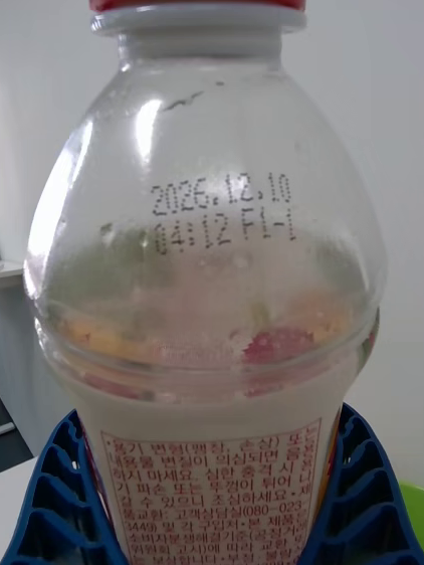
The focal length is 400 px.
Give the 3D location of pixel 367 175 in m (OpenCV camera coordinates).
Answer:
(0.151, -0.105, 0.381)

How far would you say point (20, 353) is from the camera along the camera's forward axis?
1.830 m

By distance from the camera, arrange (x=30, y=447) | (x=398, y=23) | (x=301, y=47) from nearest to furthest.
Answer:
(x=398, y=23)
(x=301, y=47)
(x=30, y=447)

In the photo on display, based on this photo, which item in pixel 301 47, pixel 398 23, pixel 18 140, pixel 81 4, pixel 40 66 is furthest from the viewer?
pixel 18 140

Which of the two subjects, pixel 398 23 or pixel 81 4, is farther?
pixel 81 4

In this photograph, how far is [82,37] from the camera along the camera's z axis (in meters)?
0.795

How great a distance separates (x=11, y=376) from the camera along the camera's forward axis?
7.021 ft

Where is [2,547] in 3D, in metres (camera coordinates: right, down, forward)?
(-0.303, 0.383, 0.575)

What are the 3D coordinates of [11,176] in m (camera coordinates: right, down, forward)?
(-0.736, -0.390, 1.425)

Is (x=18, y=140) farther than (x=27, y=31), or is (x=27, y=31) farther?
(x=18, y=140)

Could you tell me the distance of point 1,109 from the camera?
4.483 ft

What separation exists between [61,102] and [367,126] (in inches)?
32.26

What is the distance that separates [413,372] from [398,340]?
3.3 centimetres

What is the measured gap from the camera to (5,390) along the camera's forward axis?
2.390m

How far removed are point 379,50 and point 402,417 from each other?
1.152 ft

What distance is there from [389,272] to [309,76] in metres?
0.221

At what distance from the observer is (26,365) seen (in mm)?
1775

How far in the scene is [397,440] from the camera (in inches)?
15.96

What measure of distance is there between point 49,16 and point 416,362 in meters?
1.058

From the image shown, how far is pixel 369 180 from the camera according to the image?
0.380m

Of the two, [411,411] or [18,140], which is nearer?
[411,411]

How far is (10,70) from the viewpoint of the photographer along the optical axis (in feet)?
3.954

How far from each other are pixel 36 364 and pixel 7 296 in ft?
1.372
